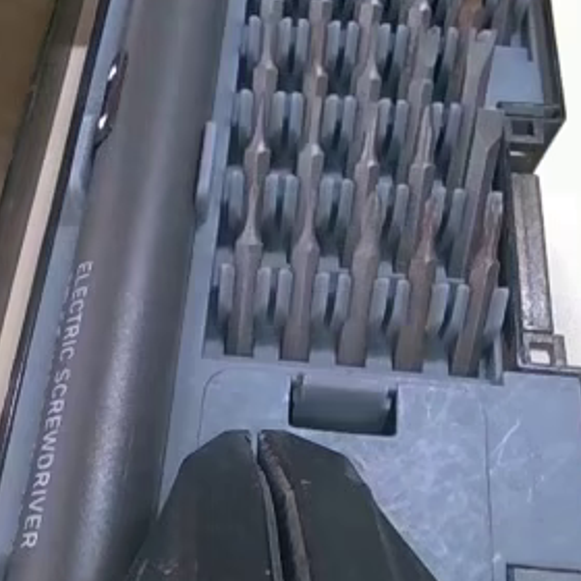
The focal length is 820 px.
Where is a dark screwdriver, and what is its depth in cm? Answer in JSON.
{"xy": [117, 310], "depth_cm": 10.4}
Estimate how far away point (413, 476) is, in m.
0.121
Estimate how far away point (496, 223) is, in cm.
14.1
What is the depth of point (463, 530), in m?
0.116
